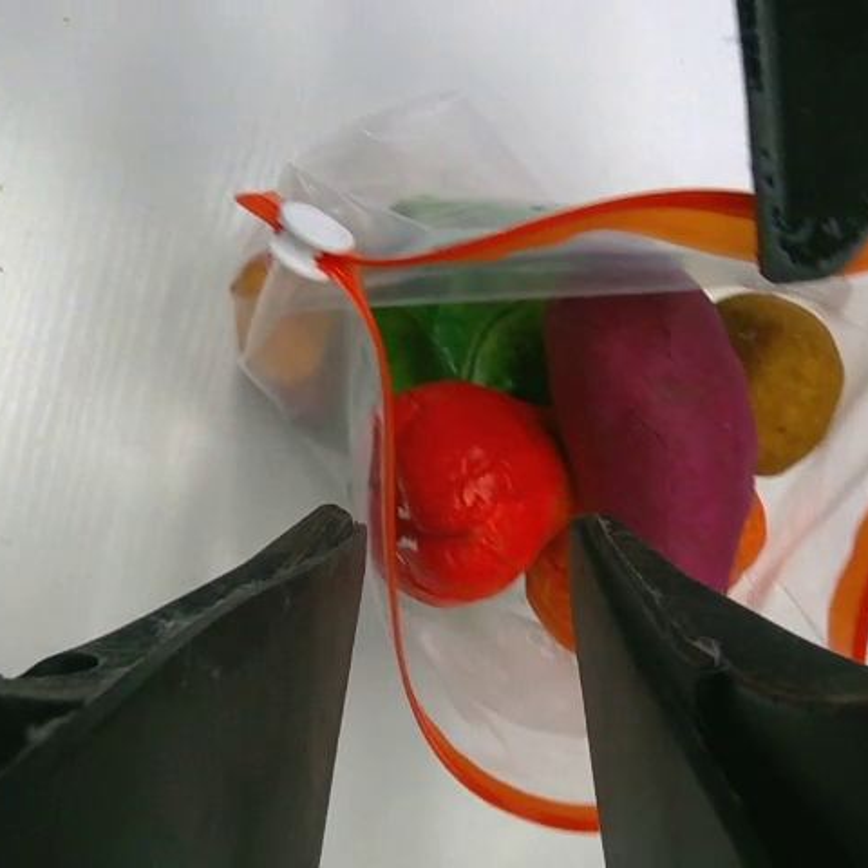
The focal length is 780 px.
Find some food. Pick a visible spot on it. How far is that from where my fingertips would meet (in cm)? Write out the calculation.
Where the fingertips would meet: pixel (463, 526), depth: about 14.9 cm
Food: pixel (485, 501), depth: about 18.7 cm
Ahead = object depth - fingertip depth = 18.7 - 14.9 = 3.8 cm
Right of the fingertips: about 0.5 cm
Down from the fingertips: about -0.1 cm
Straight-line distance = sqrt(ahead^2 + right^2 + down^2) = sqrt(3.8^2 + 0.5^2 + (-0.1)^2) = 3.8 cm
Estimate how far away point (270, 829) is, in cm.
8.6
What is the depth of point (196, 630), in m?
0.086
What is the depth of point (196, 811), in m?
0.064
